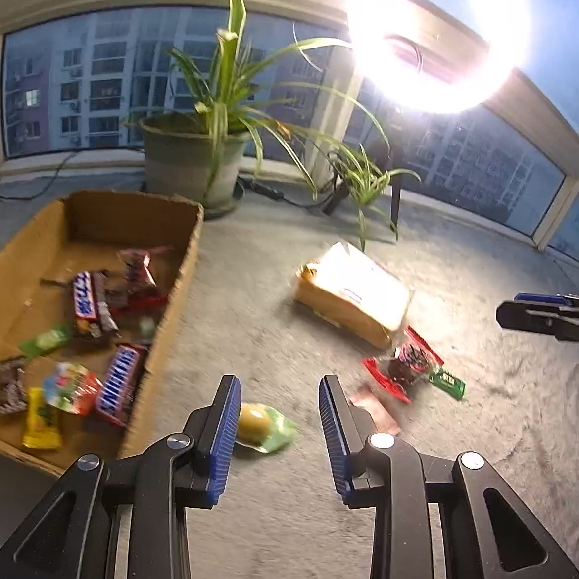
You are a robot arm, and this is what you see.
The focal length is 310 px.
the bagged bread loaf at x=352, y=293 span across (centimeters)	11.3
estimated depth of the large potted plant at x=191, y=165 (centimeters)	31.9
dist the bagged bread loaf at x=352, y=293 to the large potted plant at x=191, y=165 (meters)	0.232
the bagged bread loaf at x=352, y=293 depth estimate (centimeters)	28.9
